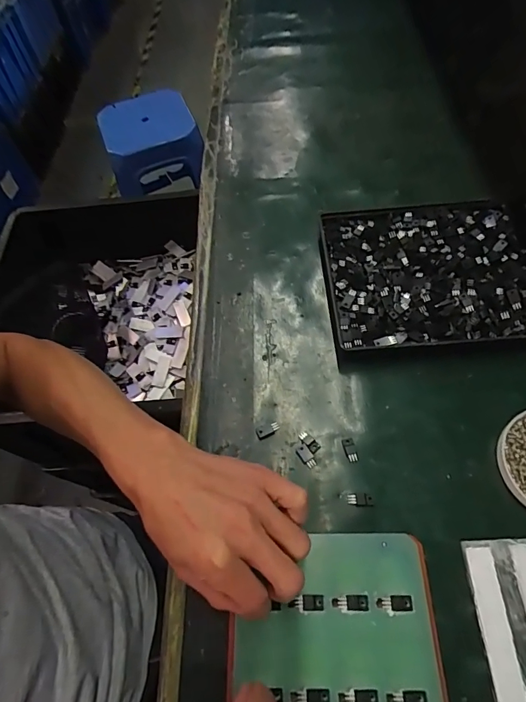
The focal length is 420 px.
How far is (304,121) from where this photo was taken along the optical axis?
66.4 centimetres

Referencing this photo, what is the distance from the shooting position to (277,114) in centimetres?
67.6

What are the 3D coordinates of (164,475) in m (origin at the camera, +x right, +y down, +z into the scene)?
(-0.069, 0.088, 0.296)

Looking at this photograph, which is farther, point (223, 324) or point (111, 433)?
point (223, 324)

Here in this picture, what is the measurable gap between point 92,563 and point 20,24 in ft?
8.154

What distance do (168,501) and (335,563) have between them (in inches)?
5.59

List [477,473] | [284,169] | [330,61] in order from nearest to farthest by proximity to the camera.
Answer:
1. [477,473]
2. [284,169]
3. [330,61]

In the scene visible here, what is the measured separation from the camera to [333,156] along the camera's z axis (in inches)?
24.96

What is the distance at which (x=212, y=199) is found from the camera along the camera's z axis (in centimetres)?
58.7

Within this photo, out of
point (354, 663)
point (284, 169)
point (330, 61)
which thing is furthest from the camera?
point (330, 61)

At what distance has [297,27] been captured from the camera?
2.862 feet

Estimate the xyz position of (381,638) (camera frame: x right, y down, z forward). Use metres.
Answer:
(0.084, 0.204, 0.298)

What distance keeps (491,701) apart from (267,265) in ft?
1.463

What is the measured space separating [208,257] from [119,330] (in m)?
0.307

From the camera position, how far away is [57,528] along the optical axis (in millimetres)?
484

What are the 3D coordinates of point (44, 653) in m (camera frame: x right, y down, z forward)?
(-0.189, 0.261, 0.362)

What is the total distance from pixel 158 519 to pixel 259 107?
66.8cm

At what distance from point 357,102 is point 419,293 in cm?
43.5

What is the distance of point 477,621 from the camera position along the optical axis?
32.0 centimetres

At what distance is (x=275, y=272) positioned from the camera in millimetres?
512

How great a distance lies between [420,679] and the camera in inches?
11.22

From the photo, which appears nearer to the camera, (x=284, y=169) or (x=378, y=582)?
(x=378, y=582)

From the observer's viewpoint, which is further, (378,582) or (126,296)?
(126,296)
